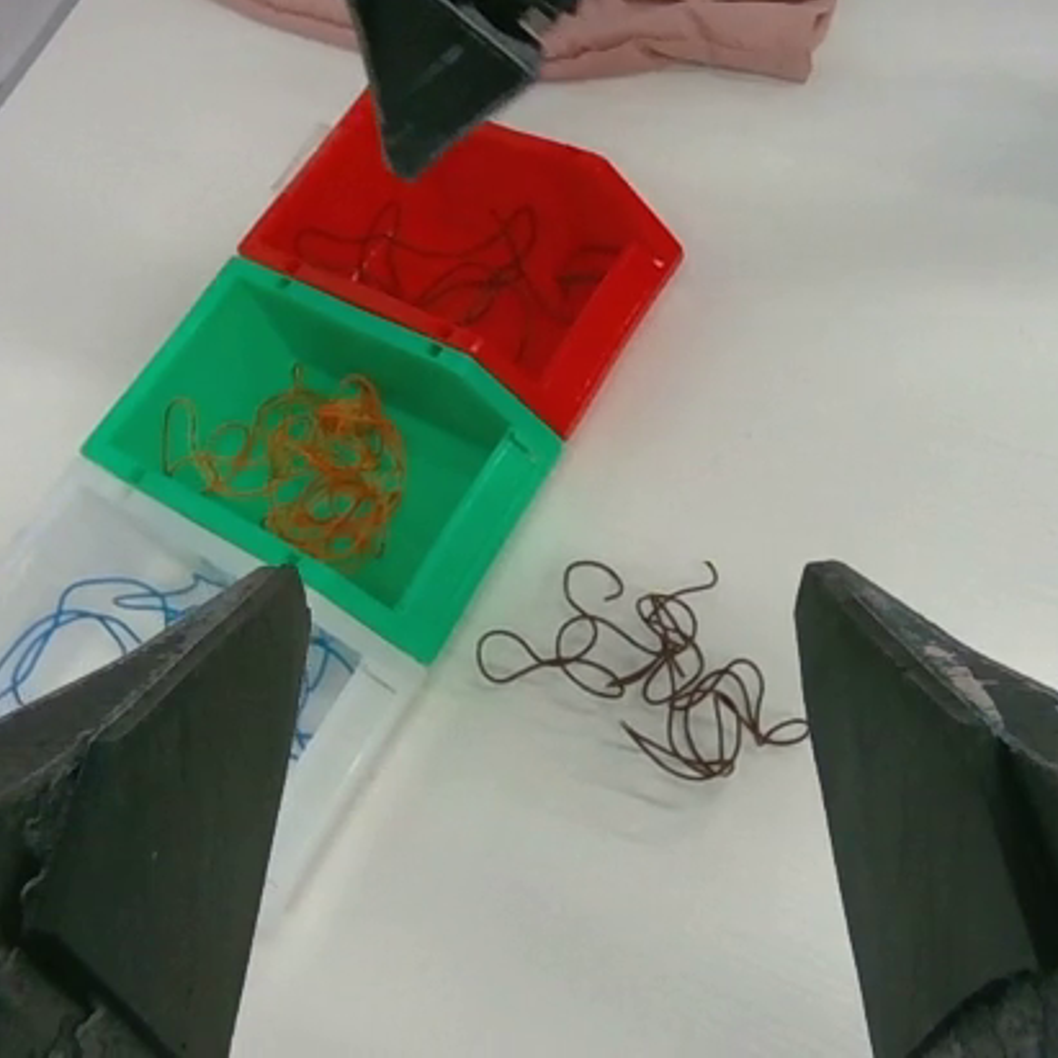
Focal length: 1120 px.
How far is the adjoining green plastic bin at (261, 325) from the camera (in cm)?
52.3
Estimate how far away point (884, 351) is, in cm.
54.7
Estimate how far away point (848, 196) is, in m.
0.591
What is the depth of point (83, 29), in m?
0.755
